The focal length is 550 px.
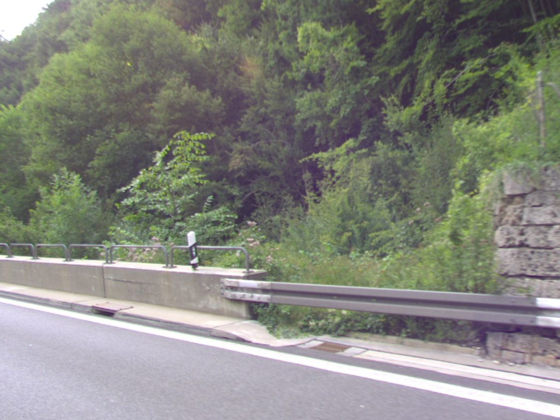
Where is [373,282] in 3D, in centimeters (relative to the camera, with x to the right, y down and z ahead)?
(141, 105, 810)

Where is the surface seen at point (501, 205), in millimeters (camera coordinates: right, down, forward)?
(2920, -67, 6891)

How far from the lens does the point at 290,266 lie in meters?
10.2

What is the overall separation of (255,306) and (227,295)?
0.51m

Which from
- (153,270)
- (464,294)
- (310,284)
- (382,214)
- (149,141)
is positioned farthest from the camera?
(149,141)

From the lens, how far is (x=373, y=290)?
8.47 metres

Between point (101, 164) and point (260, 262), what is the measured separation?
18832 mm

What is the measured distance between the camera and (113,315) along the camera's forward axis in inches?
433

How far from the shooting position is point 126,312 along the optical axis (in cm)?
1028

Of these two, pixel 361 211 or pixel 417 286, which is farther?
pixel 361 211

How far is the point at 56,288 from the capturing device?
1445 centimetres

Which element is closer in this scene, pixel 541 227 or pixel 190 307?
pixel 541 227

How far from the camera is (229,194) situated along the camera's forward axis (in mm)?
23213

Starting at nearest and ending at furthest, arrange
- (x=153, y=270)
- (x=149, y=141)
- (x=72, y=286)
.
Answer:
(x=153, y=270)
(x=72, y=286)
(x=149, y=141)

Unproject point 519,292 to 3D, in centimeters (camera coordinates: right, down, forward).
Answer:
(269, 90, 581)

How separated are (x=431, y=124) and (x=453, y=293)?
995cm

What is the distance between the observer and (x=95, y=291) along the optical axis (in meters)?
12.8

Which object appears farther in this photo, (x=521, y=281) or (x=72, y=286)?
(x=72, y=286)

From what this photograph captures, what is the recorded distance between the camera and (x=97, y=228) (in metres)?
26.1

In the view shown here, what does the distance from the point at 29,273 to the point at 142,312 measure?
281 inches

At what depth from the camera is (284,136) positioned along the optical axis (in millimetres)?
23155

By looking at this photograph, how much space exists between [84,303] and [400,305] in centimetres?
761

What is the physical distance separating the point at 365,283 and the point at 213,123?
1852cm
